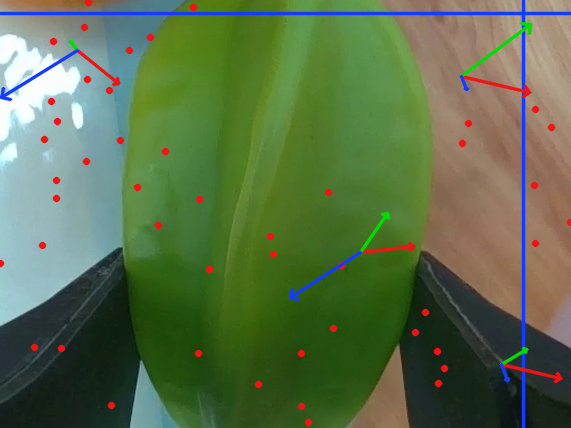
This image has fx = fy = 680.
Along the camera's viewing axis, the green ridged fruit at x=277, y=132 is 10.4 centimeters out.
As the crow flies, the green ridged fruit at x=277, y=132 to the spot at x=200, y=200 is 1.8 centimeters.
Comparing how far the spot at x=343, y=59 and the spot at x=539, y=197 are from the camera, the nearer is the spot at x=343, y=59.
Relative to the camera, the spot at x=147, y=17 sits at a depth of 15.1 centimeters.
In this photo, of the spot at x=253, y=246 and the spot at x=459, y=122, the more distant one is the spot at x=459, y=122.
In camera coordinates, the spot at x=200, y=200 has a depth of 11.1 centimeters.
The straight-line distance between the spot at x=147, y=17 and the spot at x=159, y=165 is 5.3 centimeters.
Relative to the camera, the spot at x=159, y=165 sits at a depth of 11.4 centimeters.
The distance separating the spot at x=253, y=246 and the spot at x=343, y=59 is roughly 3.5 centimeters.
